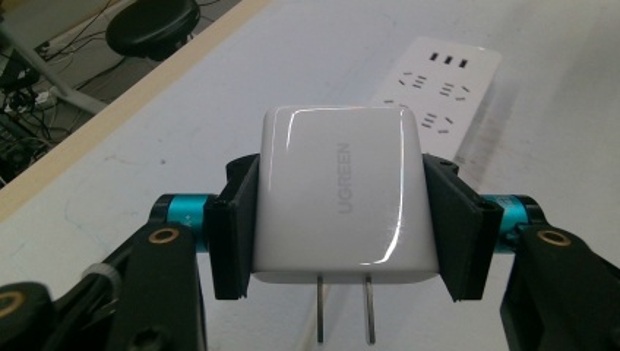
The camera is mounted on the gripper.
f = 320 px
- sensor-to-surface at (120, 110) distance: 38cm
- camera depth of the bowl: not visible
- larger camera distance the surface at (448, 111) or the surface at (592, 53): the surface at (592, 53)
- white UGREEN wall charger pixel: (339, 195)
